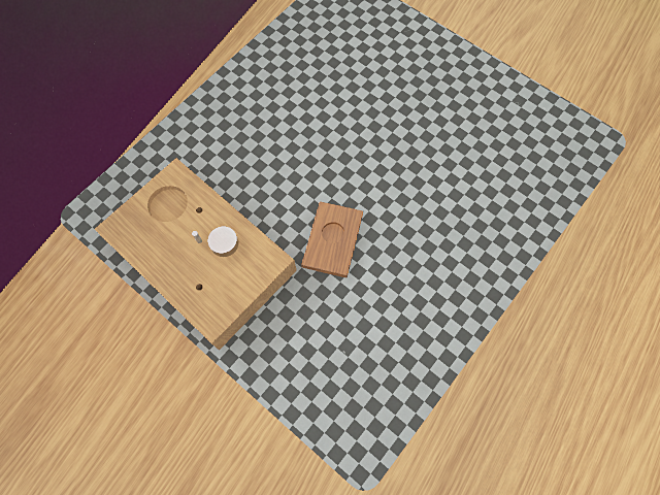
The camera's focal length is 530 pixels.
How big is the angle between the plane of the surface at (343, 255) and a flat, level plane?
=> 0 degrees.
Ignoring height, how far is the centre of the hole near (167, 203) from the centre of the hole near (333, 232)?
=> 16.8 cm.
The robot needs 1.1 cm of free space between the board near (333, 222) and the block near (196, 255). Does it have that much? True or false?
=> False.
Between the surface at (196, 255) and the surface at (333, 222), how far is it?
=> 14.2 cm.
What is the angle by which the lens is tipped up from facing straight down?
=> 21 degrees.
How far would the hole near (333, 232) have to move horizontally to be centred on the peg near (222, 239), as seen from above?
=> 10.8 cm.
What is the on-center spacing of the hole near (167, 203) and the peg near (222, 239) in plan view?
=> 7.5 cm.
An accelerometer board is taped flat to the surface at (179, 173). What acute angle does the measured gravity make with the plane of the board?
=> 90 degrees.
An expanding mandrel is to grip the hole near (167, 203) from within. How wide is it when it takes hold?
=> 4.0 cm.
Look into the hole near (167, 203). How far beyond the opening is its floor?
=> 0.7 cm.
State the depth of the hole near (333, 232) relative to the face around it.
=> 0.4 cm.
